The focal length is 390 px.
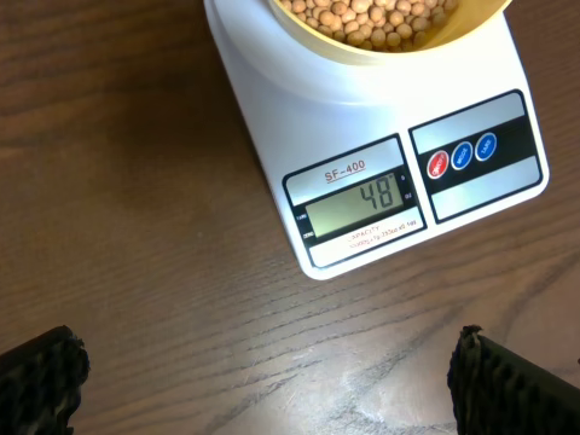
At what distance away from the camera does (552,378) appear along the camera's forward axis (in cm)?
7.3

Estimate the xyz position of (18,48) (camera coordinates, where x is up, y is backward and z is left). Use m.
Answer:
(0.095, -0.213, 0.153)

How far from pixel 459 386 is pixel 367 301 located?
0.136 metres

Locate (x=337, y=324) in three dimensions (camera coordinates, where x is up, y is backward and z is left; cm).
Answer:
(-6.3, -23.4, -2.8)

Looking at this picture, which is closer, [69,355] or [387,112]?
[69,355]

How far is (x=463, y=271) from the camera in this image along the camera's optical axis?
24.1 centimetres

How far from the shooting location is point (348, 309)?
0.235 meters

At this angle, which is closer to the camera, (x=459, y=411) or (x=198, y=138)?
(x=459, y=411)

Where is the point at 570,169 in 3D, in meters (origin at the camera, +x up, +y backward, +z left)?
(0.029, -0.246, -0.172)

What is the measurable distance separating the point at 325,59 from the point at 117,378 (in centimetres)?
20.7

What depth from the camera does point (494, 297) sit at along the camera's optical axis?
243 mm

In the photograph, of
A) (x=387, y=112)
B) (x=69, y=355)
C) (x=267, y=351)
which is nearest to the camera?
(x=69, y=355)

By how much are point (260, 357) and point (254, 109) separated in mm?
141

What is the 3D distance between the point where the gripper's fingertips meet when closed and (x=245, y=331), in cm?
14.0

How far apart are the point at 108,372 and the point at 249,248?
109mm

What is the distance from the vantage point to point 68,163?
0.217 meters

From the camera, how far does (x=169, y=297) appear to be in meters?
0.224

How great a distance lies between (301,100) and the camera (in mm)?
204

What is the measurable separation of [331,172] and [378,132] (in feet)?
0.108

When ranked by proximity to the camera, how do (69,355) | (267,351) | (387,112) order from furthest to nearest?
(267,351)
(387,112)
(69,355)

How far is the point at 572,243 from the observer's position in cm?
24.7

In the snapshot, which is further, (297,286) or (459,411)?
(297,286)

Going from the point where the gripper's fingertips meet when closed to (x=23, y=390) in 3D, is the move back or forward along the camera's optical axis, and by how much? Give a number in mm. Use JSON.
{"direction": "back", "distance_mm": 21}

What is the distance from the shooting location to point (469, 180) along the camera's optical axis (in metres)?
0.221

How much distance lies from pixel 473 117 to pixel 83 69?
8.59 inches

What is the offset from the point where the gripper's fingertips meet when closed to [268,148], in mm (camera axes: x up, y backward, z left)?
(70, -110, 6)

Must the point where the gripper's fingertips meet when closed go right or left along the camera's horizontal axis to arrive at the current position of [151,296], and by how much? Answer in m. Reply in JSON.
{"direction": "left", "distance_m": 0.075}
